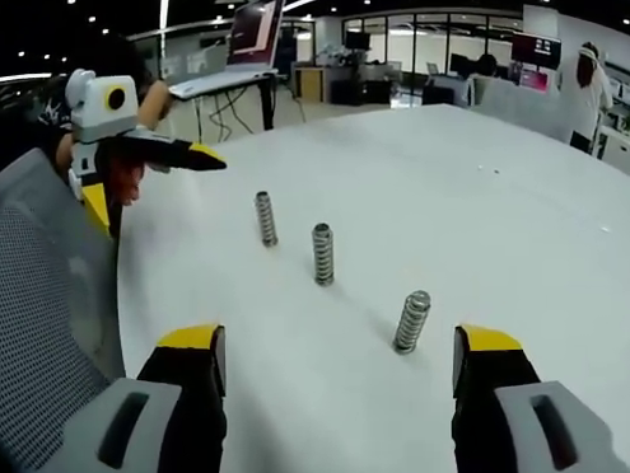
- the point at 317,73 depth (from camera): 443.6 cm
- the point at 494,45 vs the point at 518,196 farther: the point at 494,45
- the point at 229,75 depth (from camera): 66.0 cm
